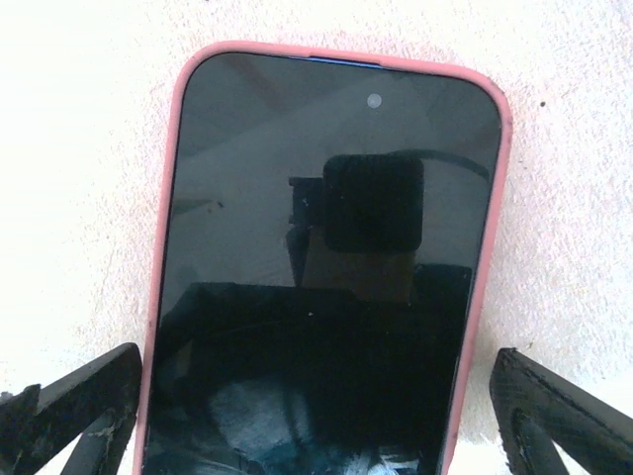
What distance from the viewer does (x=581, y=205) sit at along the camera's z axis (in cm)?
9.2

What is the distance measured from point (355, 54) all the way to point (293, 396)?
0.253 ft

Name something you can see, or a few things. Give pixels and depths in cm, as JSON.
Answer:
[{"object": "phone", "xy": [326, 257], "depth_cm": 8.6}]

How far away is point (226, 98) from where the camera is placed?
8.5cm

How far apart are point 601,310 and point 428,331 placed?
0.046 metres

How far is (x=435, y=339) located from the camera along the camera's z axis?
0.085 m

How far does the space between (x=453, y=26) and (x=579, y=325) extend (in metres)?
0.078

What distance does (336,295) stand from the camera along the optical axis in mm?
86

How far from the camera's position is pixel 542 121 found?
91mm

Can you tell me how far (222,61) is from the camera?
84 mm

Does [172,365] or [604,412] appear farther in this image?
[172,365]

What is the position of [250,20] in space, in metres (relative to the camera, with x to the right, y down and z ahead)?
(-0.015, -0.052, 0.093)

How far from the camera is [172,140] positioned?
0.087 m

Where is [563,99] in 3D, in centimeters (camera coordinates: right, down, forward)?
(5.9, -3.2, 9.1)

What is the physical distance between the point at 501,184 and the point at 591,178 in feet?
0.089

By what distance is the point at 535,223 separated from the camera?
9.3cm

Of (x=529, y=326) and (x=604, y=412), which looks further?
(x=529, y=326)
